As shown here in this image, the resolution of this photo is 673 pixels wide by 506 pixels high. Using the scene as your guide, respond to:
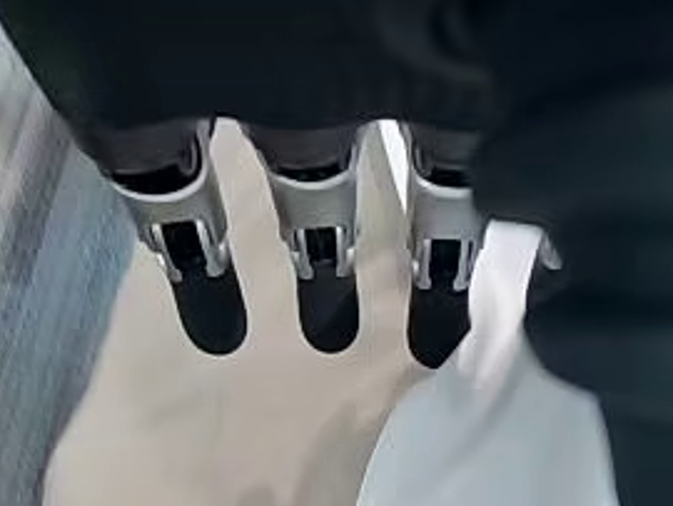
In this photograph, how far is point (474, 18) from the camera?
0.07 meters

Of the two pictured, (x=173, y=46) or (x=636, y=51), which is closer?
(x=636, y=51)

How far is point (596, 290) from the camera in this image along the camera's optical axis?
6.3 centimetres

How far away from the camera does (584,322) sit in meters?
0.06

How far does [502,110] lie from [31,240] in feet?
2.68

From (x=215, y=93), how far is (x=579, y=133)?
4.6 centimetres

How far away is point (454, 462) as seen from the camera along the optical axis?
251 millimetres

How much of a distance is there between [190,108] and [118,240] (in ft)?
2.62

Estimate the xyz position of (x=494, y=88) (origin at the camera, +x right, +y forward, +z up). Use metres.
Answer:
(0.014, 0.072, 0.014)

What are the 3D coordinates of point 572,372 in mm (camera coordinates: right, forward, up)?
(20, 64, -10)

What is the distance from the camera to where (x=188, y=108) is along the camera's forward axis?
95 mm

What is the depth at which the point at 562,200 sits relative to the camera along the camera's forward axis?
63 mm

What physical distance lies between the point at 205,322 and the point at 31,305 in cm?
67.6

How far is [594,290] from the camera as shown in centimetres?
6.3

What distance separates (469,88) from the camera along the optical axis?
8.4 centimetres

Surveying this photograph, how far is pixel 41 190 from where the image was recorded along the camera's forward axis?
0.84 meters

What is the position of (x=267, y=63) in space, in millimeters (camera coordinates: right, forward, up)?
(-7, 87, 19)

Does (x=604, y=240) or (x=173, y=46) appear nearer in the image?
(x=604, y=240)

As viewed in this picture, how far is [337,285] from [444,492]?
0.11 meters
